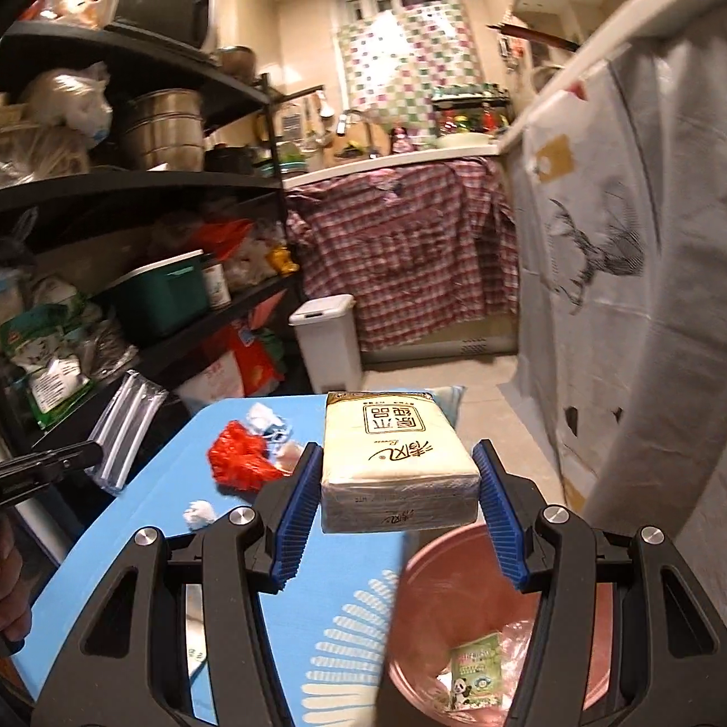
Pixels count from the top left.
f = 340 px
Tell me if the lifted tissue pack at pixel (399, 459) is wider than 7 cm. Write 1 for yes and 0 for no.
0
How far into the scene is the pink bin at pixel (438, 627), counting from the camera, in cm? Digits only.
35.6
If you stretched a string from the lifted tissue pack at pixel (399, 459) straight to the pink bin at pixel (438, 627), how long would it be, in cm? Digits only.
40.1
